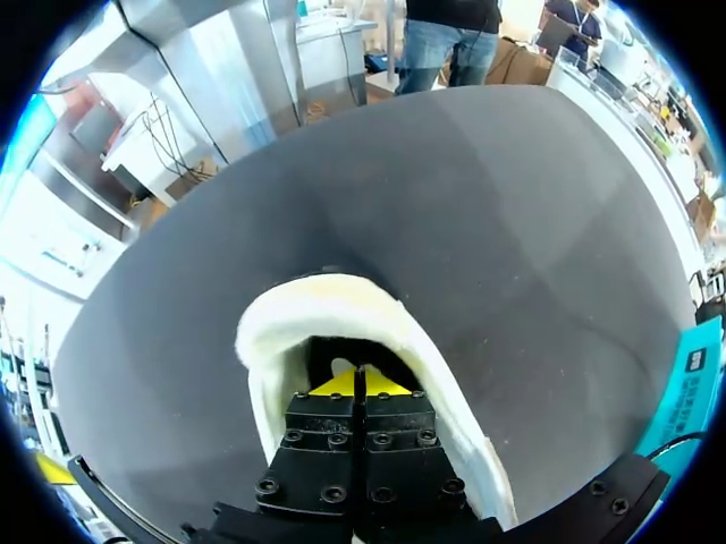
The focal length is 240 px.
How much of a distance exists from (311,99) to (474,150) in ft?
3.066

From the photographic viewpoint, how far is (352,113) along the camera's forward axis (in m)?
0.257

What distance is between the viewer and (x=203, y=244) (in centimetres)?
20.9

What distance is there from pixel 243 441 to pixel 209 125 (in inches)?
24.99

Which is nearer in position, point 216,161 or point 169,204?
point 216,161

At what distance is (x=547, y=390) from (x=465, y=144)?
27.1cm

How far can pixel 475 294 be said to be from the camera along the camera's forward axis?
177 mm

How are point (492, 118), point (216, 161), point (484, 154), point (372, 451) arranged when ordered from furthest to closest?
1. point (216, 161)
2. point (492, 118)
3. point (484, 154)
4. point (372, 451)

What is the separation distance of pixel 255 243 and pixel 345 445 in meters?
0.188

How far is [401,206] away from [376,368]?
0.482 feet

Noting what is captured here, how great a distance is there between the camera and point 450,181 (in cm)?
21.2

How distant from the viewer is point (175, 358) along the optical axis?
17.3 cm

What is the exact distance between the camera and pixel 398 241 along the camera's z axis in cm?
19.5

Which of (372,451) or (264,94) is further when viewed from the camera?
(264,94)

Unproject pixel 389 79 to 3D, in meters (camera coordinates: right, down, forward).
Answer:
(0.219, -1.519, 1.370)

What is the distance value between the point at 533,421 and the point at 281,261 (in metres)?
0.261

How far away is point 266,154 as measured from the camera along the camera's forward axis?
0.243 metres

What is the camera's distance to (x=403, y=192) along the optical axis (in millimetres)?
211

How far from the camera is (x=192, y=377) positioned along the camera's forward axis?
0.547ft

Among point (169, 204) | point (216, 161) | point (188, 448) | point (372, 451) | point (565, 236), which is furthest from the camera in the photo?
point (169, 204)

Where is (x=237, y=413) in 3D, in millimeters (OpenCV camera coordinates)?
(-102, 112, 157)

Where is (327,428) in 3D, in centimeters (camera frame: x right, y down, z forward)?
(-1.2, 5.2, 7.1)

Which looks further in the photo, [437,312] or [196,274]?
[196,274]
